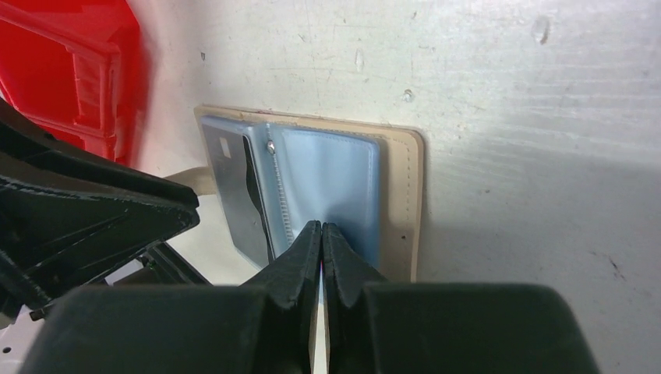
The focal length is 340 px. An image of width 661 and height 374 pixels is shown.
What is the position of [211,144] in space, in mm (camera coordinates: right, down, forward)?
(-70, -25, 204)

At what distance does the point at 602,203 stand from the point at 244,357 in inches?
3.41

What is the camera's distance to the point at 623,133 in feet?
0.23

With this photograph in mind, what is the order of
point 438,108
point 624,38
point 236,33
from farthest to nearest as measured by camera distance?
point 236,33, point 438,108, point 624,38

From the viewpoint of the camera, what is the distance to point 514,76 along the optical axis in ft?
0.27

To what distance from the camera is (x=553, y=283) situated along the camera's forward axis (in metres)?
0.09

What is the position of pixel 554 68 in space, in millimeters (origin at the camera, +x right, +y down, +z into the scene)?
(51, -26, 75)

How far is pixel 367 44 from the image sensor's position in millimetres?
107

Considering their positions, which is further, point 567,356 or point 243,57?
point 243,57

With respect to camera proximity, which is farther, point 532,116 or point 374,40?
point 374,40

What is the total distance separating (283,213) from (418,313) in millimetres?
145

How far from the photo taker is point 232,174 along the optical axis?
0.645ft

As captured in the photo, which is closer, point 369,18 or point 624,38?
point 624,38

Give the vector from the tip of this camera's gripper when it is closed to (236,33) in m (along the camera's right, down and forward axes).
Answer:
(-0.039, -0.089, 0.007)

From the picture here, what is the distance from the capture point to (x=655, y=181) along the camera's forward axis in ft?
0.23

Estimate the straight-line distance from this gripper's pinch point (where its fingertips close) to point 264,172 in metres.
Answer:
0.04

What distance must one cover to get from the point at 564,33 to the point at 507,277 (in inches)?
2.68

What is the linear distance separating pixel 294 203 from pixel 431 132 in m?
0.08

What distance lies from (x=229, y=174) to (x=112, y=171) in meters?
0.06

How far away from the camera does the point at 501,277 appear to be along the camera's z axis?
0.341 feet

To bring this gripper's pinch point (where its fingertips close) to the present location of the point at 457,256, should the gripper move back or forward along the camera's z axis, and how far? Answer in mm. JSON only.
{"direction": "back", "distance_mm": 36}

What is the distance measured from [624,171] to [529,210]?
0.02 m

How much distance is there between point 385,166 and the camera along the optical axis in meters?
0.12

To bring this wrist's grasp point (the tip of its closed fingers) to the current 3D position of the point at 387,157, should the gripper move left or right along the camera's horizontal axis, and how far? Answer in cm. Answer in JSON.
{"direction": "right", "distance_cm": 2.3}

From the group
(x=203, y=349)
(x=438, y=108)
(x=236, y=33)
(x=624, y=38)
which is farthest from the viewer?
(x=236, y=33)

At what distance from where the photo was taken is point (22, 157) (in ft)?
0.54

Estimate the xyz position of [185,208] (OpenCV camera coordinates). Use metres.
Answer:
(-0.082, 0.013, 0.193)
